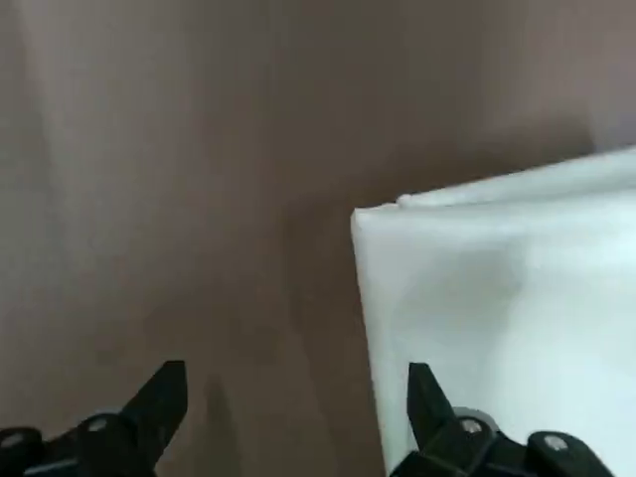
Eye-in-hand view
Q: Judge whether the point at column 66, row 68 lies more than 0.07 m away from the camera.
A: Yes.
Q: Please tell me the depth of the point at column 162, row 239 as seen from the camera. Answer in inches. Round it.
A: 6 in.
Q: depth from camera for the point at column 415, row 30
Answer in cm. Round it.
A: 17 cm.
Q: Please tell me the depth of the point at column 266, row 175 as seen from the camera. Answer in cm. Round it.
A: 16 cm.
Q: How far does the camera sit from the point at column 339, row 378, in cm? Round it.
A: 18 cm.
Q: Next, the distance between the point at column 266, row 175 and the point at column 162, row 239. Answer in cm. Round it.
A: 5 cm.
